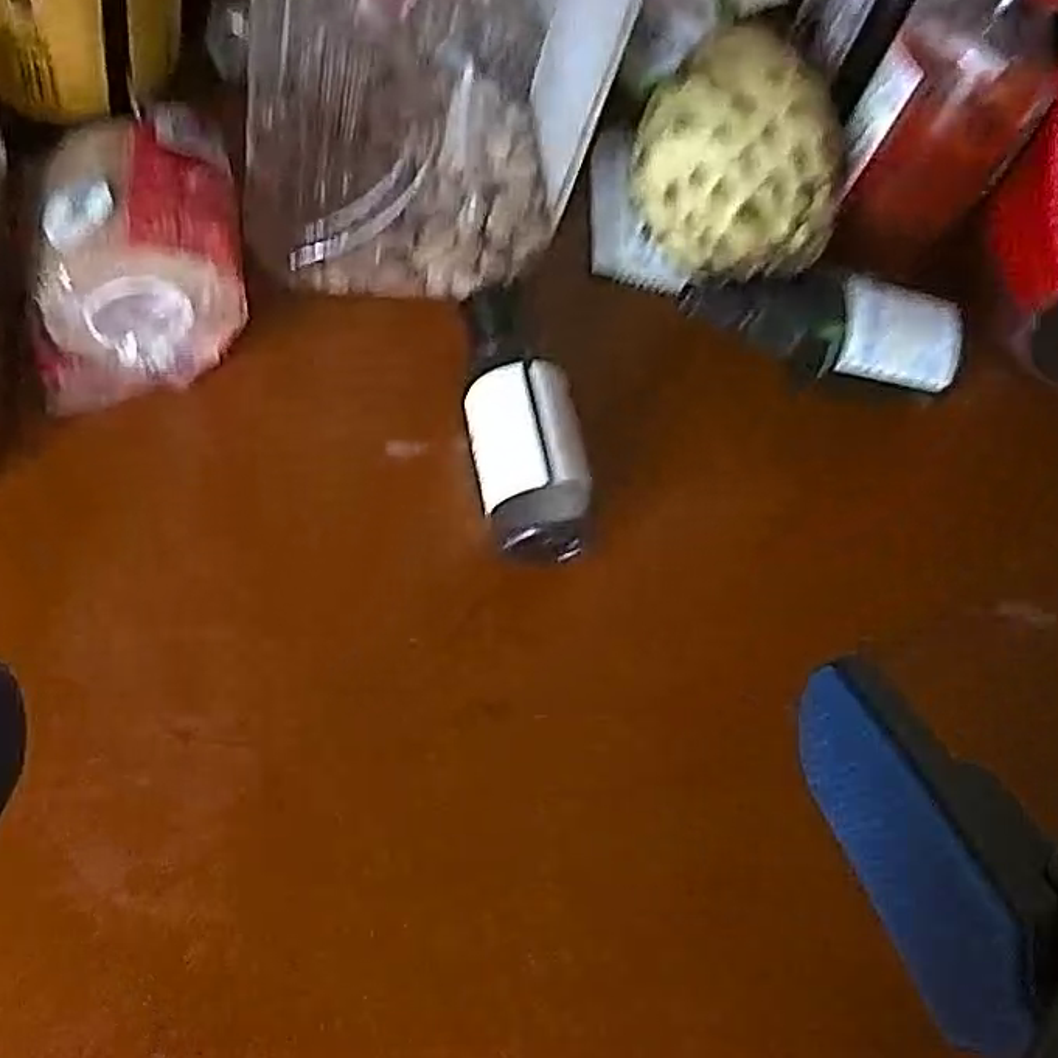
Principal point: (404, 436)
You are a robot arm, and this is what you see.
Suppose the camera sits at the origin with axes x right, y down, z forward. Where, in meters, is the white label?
(0.029, 0.010, 0.234)
